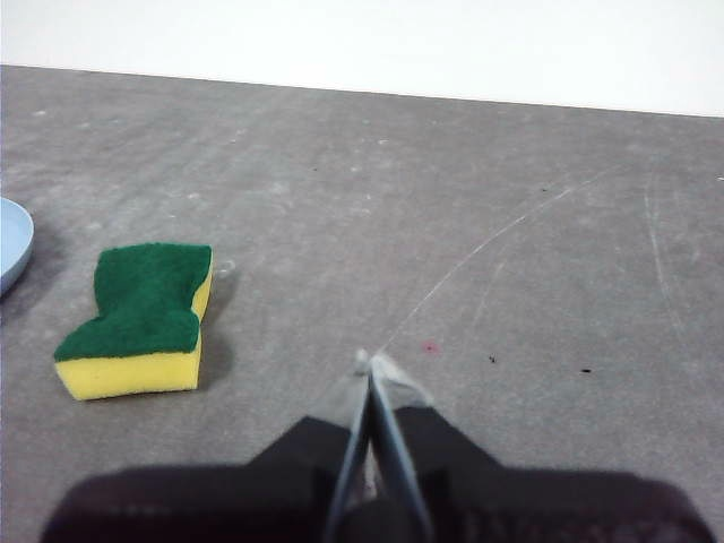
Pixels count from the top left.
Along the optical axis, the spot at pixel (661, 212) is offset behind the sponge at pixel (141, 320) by 19.5 cm.
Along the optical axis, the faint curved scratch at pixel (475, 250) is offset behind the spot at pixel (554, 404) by 12.4 cm.
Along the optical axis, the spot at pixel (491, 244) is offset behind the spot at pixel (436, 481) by 34.2 cm.
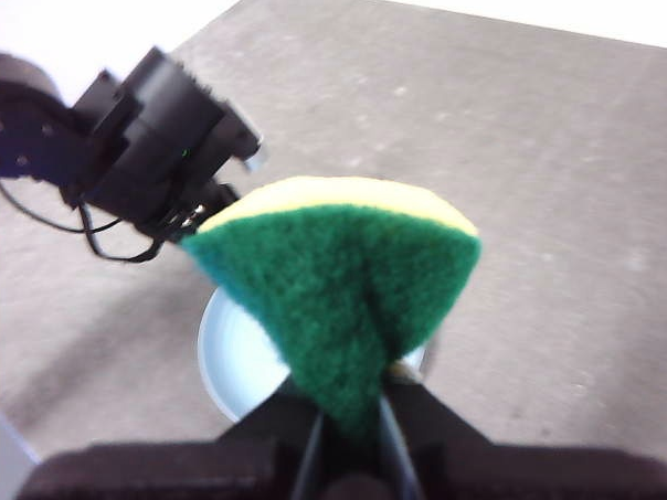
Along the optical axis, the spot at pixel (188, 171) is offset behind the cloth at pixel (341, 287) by 27.2 cm.
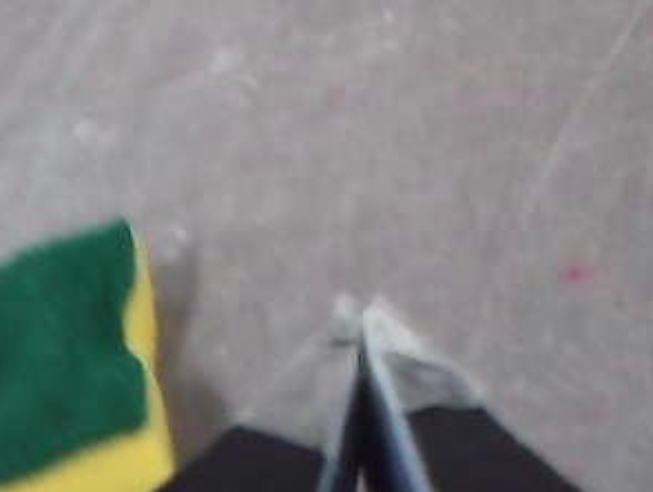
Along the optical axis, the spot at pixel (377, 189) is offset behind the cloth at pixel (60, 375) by 6.7 cm.
